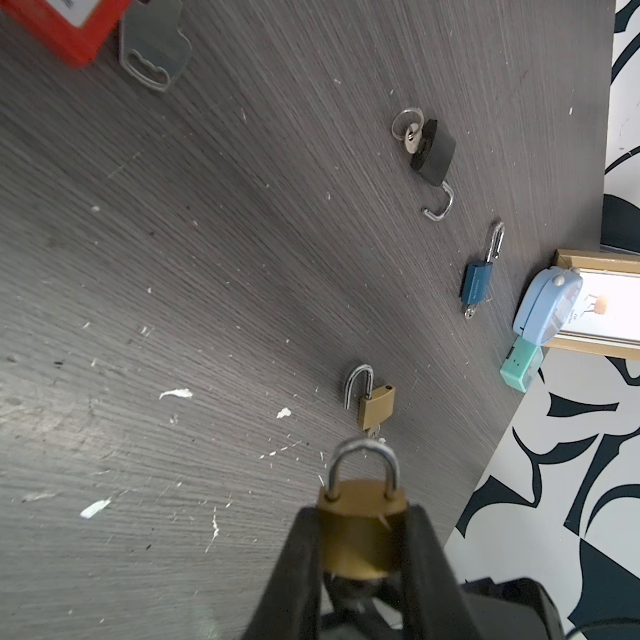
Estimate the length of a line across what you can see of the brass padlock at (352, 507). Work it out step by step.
Physical size ≈ 2.1 cm
Edges: (317, 503), (406, 514)
Size in pixels = √((406 - 317)² + (514 - 503)²) = 90 px
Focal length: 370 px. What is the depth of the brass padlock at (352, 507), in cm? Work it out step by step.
Depth = focal length · physical size / size in pixels = 370 · 2.1 / 90 = 8.6 cm
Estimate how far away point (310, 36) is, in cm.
17.5
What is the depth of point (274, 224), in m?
0.20
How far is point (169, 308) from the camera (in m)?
0.17
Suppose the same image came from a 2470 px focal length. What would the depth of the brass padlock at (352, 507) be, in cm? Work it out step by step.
Depth = focal length · physical size / size in pixels = 2470 · 2.1 / 90 = 57.6 cm
